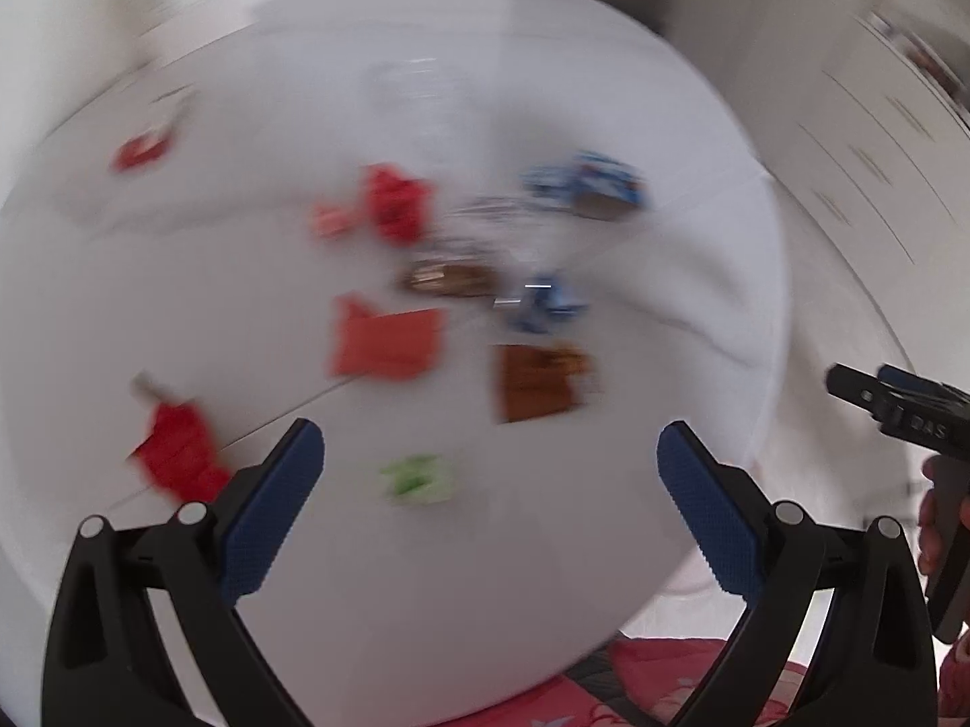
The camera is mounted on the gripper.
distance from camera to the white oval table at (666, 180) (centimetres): 38.4
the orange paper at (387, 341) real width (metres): 0.043
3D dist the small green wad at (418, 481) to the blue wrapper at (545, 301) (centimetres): 14.1
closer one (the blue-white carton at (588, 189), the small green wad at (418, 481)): small green wad
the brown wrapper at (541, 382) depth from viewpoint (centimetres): 26.6
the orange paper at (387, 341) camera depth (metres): 0.260
